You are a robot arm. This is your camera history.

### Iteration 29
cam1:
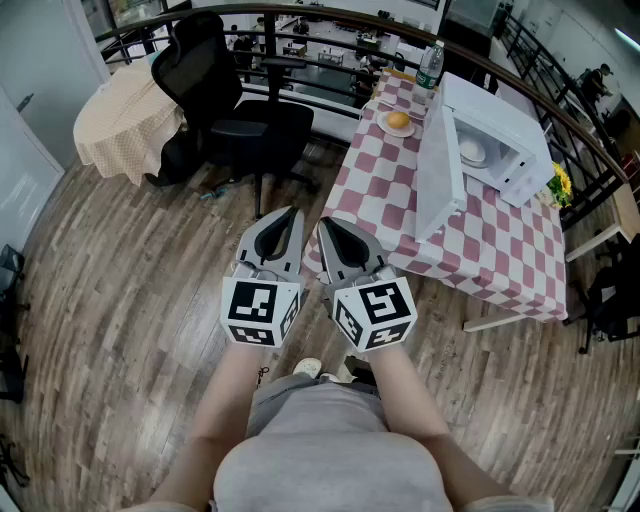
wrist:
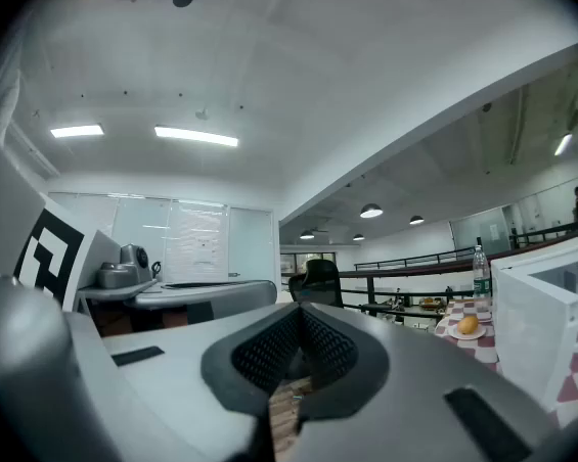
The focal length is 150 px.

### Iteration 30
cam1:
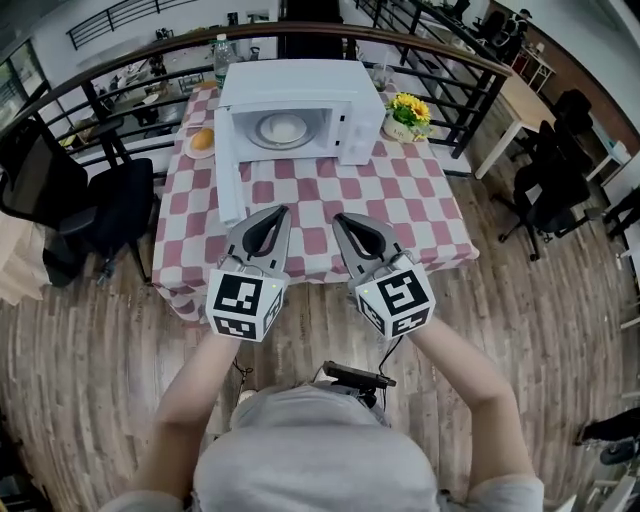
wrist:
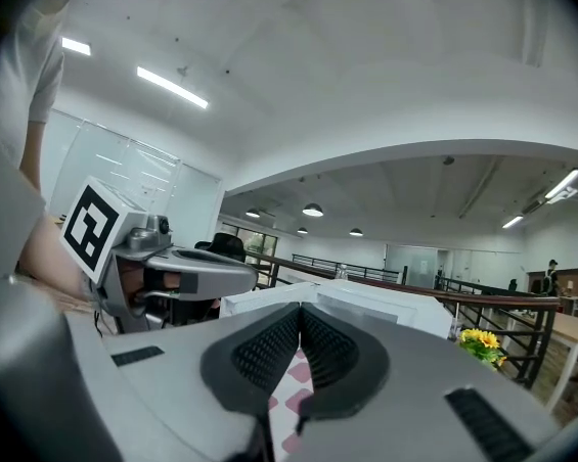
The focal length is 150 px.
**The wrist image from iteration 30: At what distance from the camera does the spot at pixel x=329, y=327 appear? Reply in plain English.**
I'd estimate 0.07m.

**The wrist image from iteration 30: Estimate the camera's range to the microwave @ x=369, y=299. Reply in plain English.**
Maybe 0.41m.

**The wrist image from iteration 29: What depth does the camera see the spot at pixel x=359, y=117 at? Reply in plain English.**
1.53m or so.

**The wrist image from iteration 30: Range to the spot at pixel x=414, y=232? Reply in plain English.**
Approximately 4.26m.

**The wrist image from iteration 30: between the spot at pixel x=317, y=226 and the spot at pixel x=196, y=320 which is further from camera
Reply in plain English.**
I think the spot at pixel x=317, y=226.

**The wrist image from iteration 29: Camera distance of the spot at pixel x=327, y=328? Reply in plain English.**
The spot at pixel x=327, y=328 sits about 0.08m away.

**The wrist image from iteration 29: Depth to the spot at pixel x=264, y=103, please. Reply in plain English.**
Looks like 2.12m.

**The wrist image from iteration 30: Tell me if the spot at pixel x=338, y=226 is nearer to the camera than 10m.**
Yes.

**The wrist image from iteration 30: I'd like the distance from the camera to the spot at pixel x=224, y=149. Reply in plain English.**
Roughly 3.16m.

